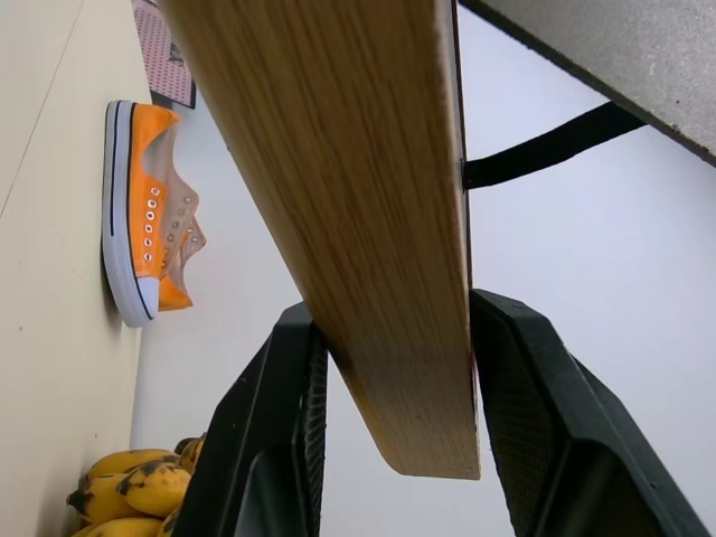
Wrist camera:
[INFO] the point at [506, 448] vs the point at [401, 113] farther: the point at [506, 448]
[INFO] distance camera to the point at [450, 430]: 0.10 m
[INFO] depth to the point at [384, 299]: 0.07 m
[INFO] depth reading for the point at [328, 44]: 0.05 m
